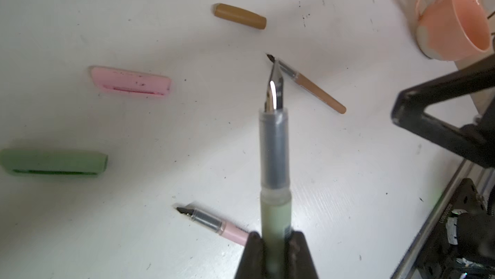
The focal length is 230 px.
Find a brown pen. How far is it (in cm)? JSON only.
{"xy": [299, 78], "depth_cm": 27.8}
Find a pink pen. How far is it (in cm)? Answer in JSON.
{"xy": [225, 228], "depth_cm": 20.4}
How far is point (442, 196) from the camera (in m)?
0.374
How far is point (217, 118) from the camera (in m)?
0.230
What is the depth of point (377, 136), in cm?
33.1
